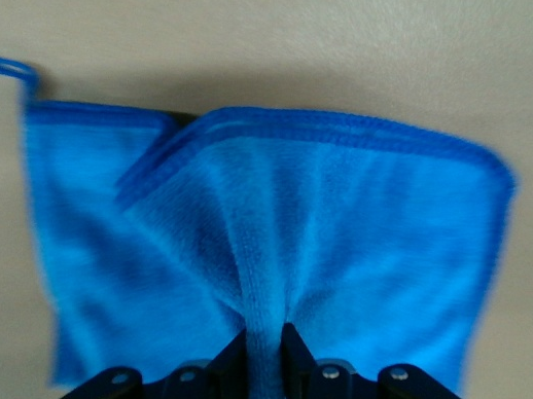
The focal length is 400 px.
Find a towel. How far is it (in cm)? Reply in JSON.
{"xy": [352, 228], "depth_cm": 17.1}
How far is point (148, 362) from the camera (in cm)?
19.1
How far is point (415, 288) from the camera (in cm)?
18.5
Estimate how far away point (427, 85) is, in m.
0.165
